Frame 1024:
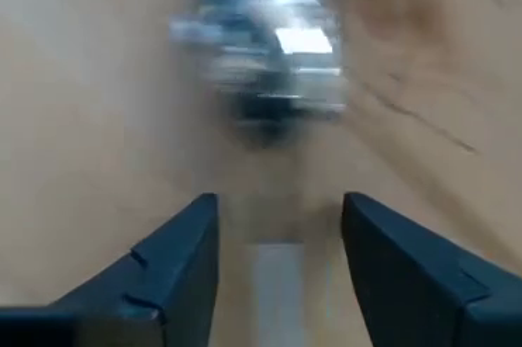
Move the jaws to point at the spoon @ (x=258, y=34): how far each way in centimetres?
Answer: 0.7 centimeters left and 4.1 centimeters up.
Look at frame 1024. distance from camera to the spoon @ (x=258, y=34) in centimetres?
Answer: It's about 10.0 centimeters away.
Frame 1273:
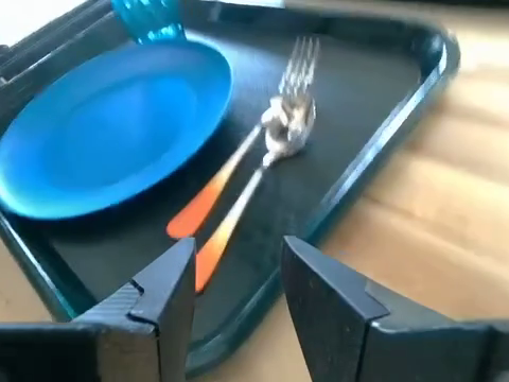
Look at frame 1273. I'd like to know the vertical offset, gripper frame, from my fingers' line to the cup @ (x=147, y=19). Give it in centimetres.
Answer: Jog 10.5 centimeters up.
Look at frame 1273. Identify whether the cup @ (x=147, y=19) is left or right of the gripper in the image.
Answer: Left, I think.
